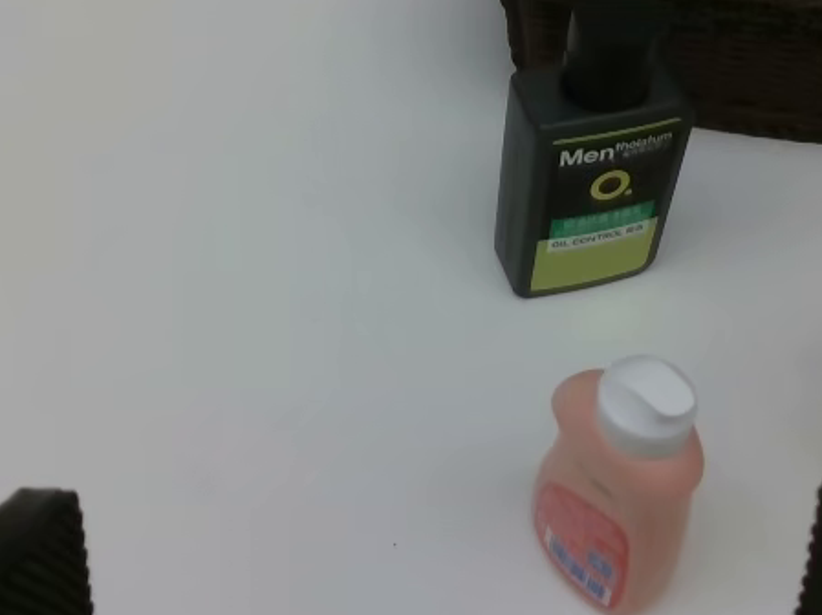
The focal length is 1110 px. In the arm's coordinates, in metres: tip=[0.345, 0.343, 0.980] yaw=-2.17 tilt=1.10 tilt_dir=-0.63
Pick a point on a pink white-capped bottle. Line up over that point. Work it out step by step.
Pink white-capped bottle: at (617, 496)
Going straight down, the gripper lands: below the picture
Offset right in the picture: about 0.081 m
Offset up in the picture: about 0.123 m
Picture right, in the arm's axes = (cos(yaw), sin(yaw)) = (cos(-2.17), sin(-2.17)) = (-0.564, -0.826)
Picture up, in the arm's axes = (-sin(yaw), cos(yaw)) = (0.826, -0.564)
Move = offset right * picture right + offset up * picture up = 0.081 * (-0.564, -0.826) + 0.123 * (0.826, -0.564) = (0.056, -0.136) m
New position = tip + move = (0.345, 0.343) + (0.056, -0.136) = (0.401, 0.207) m
Distance to move = sqrt(0.056^2 + (-0.136)^2) = 0.147 m
Lined up already (within 0.02 m)? 0.147 >= 0.02, so no
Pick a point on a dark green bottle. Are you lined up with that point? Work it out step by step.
Dark green bottle: at (590, 187)
Going straight down, the gripper lands: below the picture
Offset right in the picture: about 0.088 m
Offset up in the picture: about 0.271 m
Picture right, in the arm's axes = (cos(yaw), sin(yaw)) = (cos(-2.17), sin(-2.17)) = (-0.564, -0.826)
Picture up, in the arm's axes = (-sin(yaw), cos(yaw)) = (0.826, -0.564)
Move = offset right * picture right + offset up * picture up = 0.088 * (-0.564, -0.826) + 0.271 * (0.826, -0.564) = (0.174, -0.226) m
New position = tip + move = (0.345, 0.343) + (0.174, -0.226) = (0.519, 0.117) m
Distance to move = sqrt(0.174^2 + (-0.226)^2) = 0.285 m
Lined up (within 0.02 m)? 0.285 >= 0.02, so no
